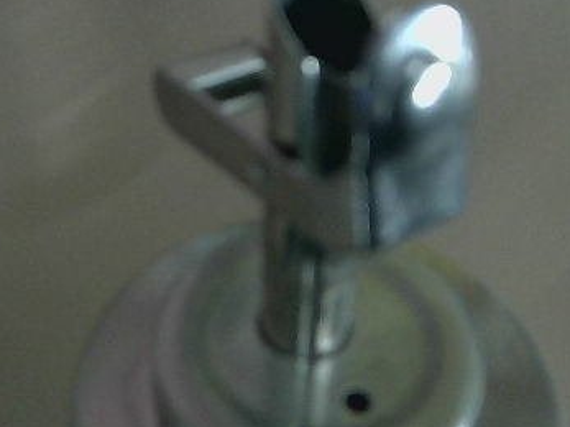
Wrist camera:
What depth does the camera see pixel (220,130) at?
14 cm.
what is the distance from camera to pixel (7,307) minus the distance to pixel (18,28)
6 cm.
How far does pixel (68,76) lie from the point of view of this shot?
24 cm.
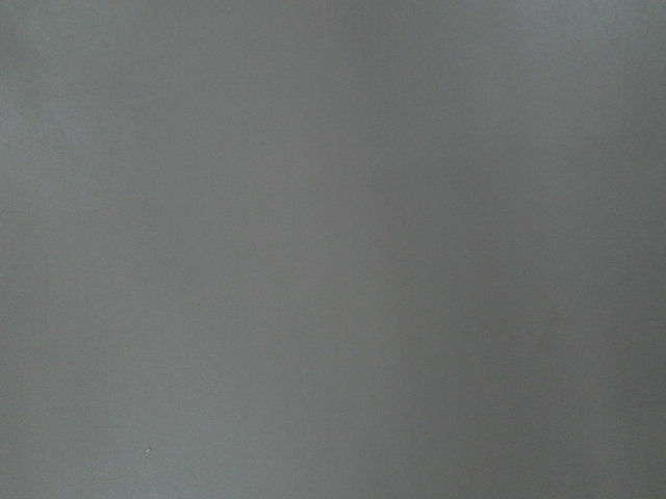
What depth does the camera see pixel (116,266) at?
43 cm.
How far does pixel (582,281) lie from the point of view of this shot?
42 cm.
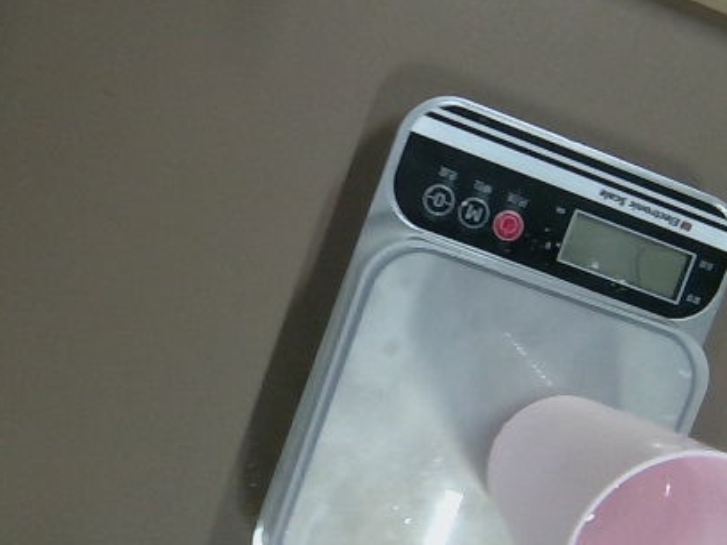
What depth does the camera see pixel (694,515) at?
29 cm.
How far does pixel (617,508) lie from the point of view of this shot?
32 cm.
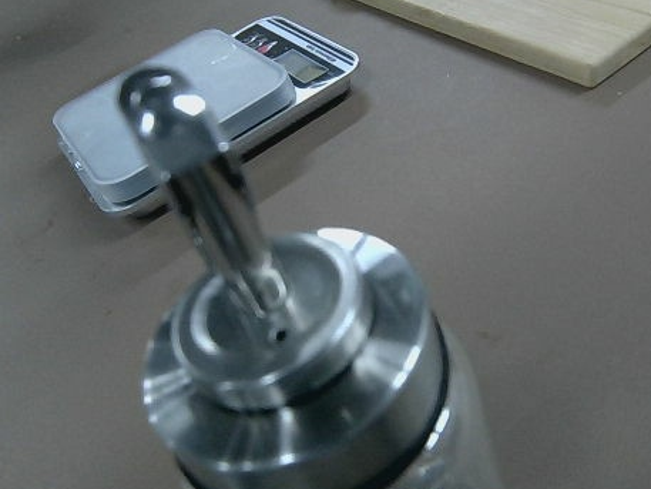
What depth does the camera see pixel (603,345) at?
27 cm.
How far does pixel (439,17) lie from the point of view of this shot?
49 cm.
